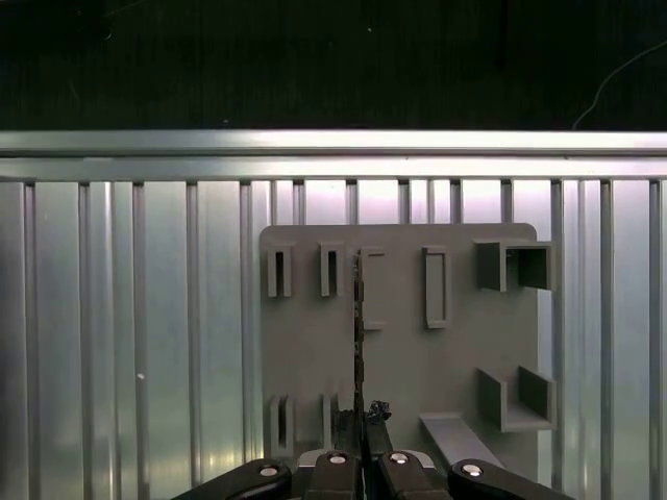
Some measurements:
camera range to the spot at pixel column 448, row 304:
12 inches.
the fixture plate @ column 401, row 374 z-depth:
12 inches.
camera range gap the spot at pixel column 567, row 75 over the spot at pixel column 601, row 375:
34 inches.
